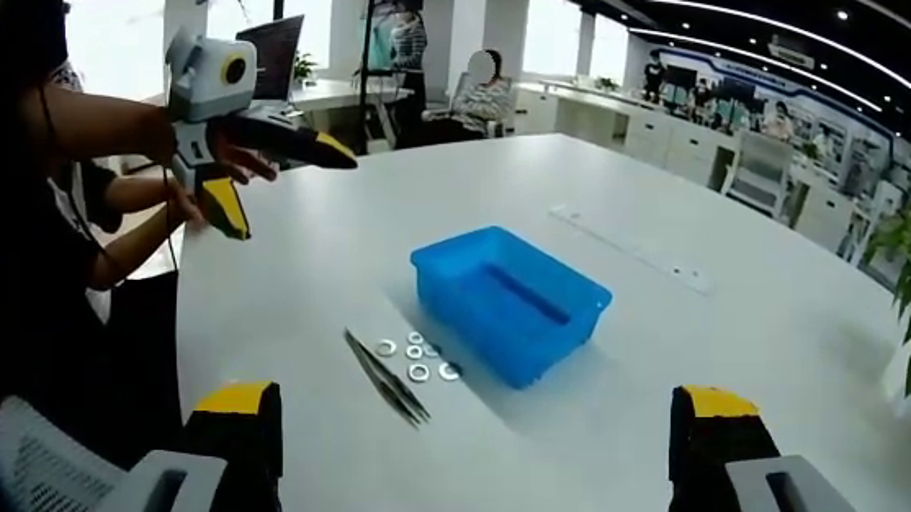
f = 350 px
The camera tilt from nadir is 58 degrees.
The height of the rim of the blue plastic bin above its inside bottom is 52 millimetres.
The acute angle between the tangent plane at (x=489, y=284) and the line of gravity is 87 degrees.
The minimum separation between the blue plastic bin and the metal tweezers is 64 millimetres.
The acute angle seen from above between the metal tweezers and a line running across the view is 45 degrees.
